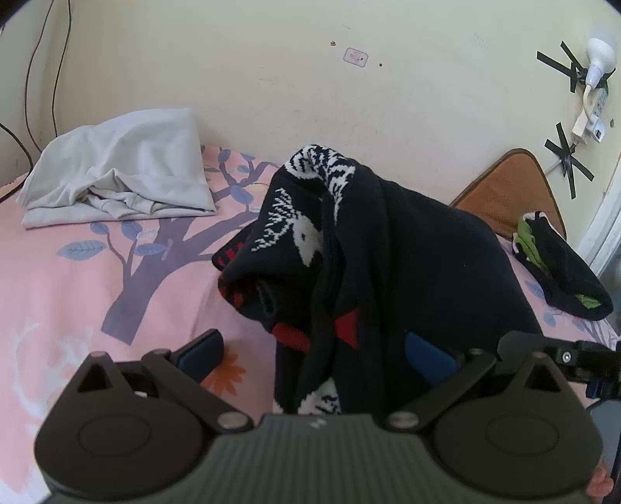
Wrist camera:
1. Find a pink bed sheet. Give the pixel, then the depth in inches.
(70, 295), 5 in
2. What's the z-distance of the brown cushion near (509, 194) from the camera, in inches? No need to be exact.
18 in
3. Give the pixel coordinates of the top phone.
no top phone in this image
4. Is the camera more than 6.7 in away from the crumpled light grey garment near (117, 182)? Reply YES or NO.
YES
